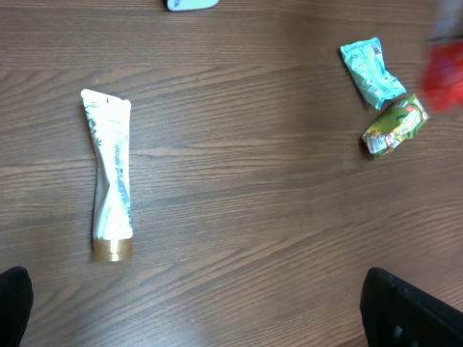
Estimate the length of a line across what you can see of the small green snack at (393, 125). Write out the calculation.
Physical size ≈ 6.0 cm
Edges: (384, 112), (403, 139)
Size in the image = √((403 - 384)² + (139 - 112)²) = 33 px
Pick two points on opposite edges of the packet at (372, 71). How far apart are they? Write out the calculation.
Physical size ≈ 11.4 cm
Edges: (357, 42), (387, 99)
Size in the image = √((387 - 357)² + (99 - 42)²) = 64 px
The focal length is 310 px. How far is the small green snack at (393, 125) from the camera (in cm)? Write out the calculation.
Distance from the camera = focal length · physical size / size in the image = 310 · 6.0 / 33 = 56.4 cm
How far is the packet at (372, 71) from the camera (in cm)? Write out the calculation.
Distance from the camera = focal length · physical size / size in the image = 310 · 11.4 / 64 = 55.2 cm
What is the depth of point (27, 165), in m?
0.396
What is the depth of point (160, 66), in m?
0.465
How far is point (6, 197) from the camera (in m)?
0.384
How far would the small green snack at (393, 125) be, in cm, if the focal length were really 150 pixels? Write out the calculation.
Distance from the camera = focal length · physical size / size in the image = 150 · 6.0 / 33 = 27.3 cm
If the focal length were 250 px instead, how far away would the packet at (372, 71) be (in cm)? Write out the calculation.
Distance from the camera = focal length · physical size / size in the image = 250 · 11.4 / 64 = 44.5 cm
